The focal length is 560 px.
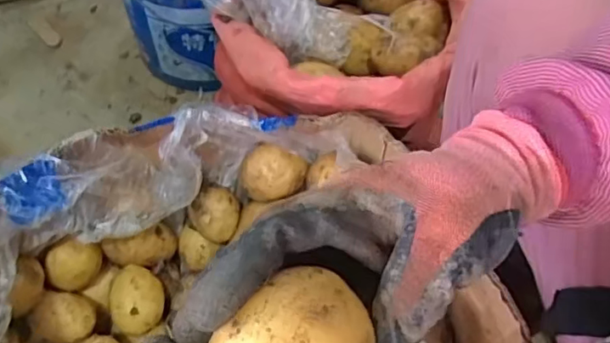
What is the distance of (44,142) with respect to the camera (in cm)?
79.3

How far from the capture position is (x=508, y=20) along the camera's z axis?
1.378ft

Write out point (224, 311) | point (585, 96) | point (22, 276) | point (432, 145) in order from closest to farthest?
1. point (224, 311)
2. point (585, 96)
3. point (22, 276)
4. point (432, 145)

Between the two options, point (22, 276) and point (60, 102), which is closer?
point (22, 276)

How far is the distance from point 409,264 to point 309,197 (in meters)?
0.051

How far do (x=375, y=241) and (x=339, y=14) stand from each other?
0.439 m

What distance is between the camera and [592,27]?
0.392m

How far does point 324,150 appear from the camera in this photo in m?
0.593

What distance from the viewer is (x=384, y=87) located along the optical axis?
54.5 centimetres

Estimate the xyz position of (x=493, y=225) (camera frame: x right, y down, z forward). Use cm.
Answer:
(8.0, 2.3, 24.5)

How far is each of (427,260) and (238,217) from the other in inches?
15.78

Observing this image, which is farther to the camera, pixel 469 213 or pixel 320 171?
pixel 320 171

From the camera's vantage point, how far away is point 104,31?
0.938 meters

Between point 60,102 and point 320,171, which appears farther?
point 60,102

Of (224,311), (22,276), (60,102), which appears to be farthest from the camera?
(60,102)

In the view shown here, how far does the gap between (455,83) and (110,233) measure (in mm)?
358

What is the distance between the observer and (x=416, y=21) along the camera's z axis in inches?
26.74

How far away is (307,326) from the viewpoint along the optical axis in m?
0.216

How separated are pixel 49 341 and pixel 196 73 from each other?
0.435 metres

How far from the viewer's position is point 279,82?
58.0 cm

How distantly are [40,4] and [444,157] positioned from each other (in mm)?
929

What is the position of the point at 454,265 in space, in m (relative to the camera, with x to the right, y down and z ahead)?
(0.060, 0.038, 0.231)

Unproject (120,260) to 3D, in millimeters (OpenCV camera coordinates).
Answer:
(-206, 98, 614)
